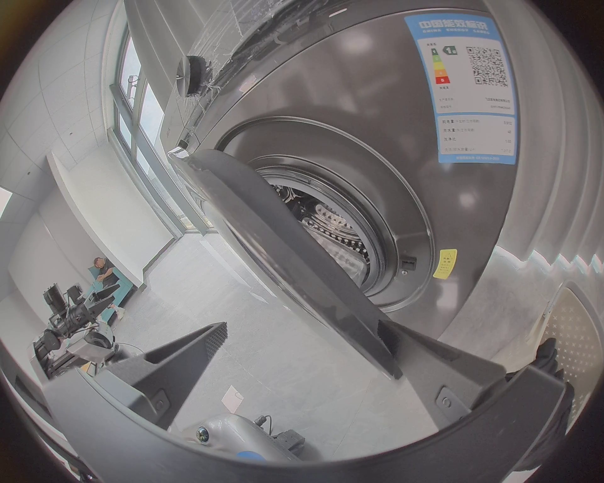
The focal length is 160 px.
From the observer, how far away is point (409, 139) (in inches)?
3.85

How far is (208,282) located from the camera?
128.2cm

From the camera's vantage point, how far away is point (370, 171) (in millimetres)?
137

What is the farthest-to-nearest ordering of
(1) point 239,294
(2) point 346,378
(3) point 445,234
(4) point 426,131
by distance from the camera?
(1) point 239,294, (2) point 346,378, (3) point 445,234, (4) point 426,131

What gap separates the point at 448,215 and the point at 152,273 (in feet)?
12.113

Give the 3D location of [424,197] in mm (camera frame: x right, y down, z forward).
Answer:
(109, -39, 123)

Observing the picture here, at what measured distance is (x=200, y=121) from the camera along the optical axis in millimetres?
182

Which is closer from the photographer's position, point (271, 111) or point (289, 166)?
point (271, 111)

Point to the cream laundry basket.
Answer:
[572, 326]

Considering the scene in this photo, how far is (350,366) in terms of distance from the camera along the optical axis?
0.476 m

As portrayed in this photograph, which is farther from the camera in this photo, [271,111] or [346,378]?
[346,378]

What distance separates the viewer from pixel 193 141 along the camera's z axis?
0.746ft

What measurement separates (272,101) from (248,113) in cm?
3.7

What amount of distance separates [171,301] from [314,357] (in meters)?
1.572

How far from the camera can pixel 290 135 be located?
0.148 meters

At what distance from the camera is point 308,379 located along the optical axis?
0.494m

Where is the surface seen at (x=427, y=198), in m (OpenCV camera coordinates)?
(0.112, -0.038, 0.121)

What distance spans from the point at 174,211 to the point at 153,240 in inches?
30.73
